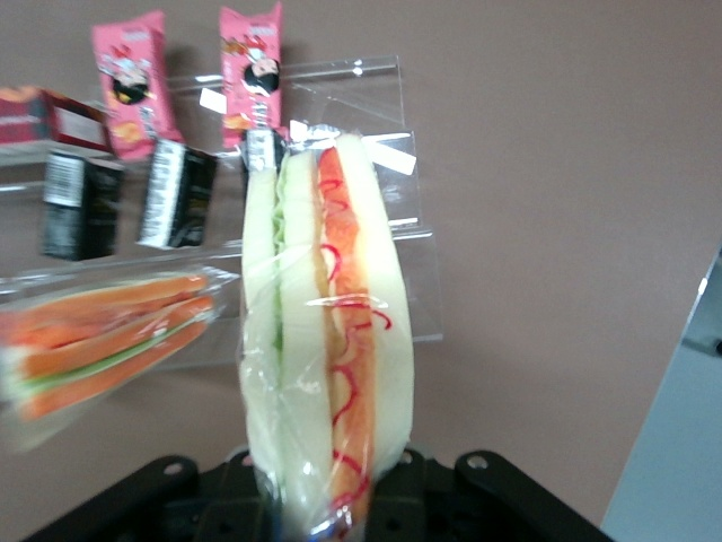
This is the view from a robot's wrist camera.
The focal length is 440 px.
The Euclidean distance from the sandwich at column 328, row 340 to the surface at column 194, row 237 measures 23.7 centimetres.
Seen from the camera, of the sandwich at column 328, row 340 and the surface at column 399, row 169 the further one is the surface at column 399, row 169.
Of the surface at column 194, row 237 and the surface at column 279, row 208, the more distant from the viewpoint is the surface at column 194, row 237.
Measured from the camera, the surface at column 525, row 272 is 44.6 centimetres away.
